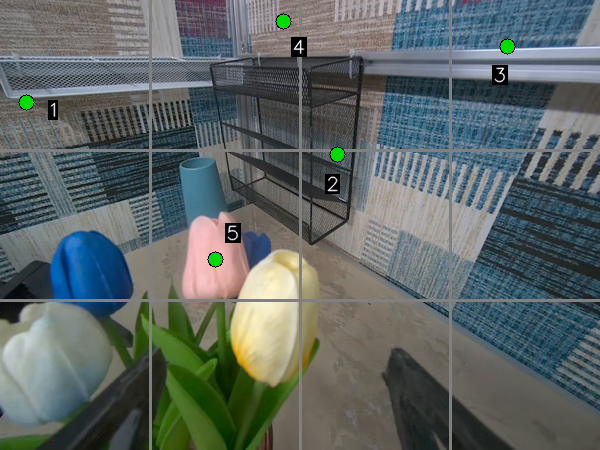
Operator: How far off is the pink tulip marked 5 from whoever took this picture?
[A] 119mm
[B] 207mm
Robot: A
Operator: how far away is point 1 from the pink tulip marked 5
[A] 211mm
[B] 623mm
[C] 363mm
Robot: B
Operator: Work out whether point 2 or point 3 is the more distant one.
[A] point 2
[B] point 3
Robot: A
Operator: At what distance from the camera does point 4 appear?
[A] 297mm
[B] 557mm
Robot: B
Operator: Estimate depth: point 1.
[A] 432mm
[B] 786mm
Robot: A
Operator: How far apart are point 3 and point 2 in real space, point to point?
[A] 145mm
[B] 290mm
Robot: B
